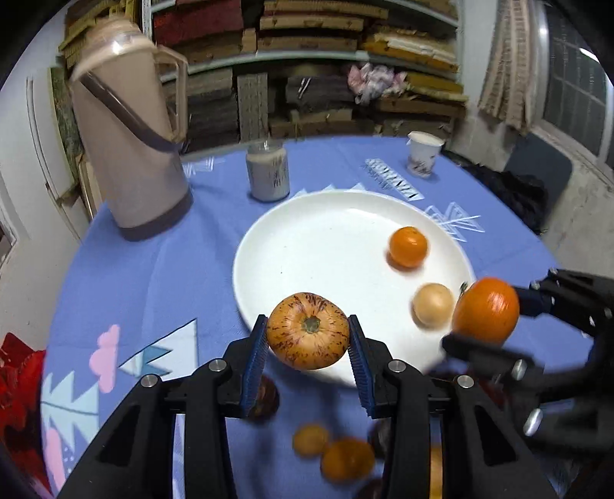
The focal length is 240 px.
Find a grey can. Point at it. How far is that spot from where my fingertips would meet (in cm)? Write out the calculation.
Where the fingertips would meet: at (307, 322), depth ≈ 13.1 cm
Grey can: at (267, 156), depth ≈ 31.5 cm
Ahead = object depth - fingertip depth = 31.5 - 13.1 = 18.4 cm
Right of the fingertips ≈ -5.8 cm
Down from the fingertips ≈ -18.6 cm
Distance = sqrt(ahead^2 + right^2 + down^2) = sqrt(18.4^2 + (-5.8)^2 + (-18.6)^2) = 26.8 cm
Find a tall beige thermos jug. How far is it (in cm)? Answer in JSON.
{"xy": [129, 136], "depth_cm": 21.1}
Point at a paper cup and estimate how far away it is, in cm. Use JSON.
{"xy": [425, 146], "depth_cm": 38.2}
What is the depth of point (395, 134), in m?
1.211
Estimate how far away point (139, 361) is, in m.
0.185
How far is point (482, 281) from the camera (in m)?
0.105
